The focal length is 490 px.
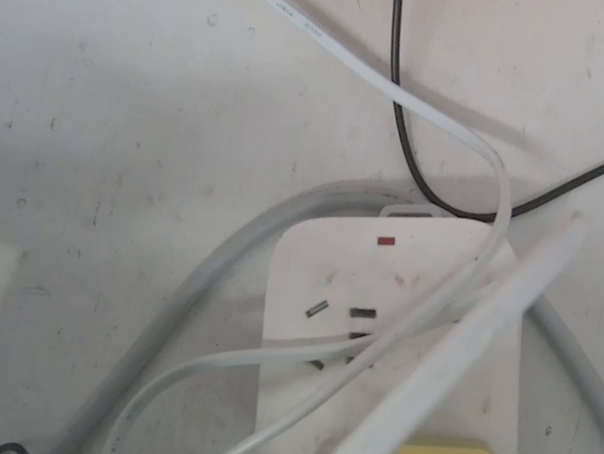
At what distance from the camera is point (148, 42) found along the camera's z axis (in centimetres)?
19.7

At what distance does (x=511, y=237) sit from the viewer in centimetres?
15.7

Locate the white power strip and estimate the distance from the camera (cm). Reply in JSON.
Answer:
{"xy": [387, 291], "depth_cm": 13.6}

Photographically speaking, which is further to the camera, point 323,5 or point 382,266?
point 323,5

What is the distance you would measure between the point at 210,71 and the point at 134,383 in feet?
0.349

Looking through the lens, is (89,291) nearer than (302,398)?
No

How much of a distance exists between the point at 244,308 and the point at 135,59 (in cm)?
9.6

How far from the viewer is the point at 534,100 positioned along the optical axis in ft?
0.538

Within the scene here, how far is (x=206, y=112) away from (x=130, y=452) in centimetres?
11.3

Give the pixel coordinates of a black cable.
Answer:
(394,12)

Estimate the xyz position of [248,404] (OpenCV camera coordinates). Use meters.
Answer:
(-0.017, 0.056, 0.164)

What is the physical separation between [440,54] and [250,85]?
0.225 feet

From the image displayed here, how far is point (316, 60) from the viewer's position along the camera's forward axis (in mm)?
182

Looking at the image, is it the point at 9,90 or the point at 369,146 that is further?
the point at 9,90

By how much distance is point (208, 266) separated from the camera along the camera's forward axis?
0.578ft

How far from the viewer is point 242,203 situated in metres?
0.178

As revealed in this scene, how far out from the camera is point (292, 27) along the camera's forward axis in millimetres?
186

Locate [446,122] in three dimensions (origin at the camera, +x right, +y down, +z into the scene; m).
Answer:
(0.050, -0.033, 0.165)

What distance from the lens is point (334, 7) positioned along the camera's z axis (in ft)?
0.605
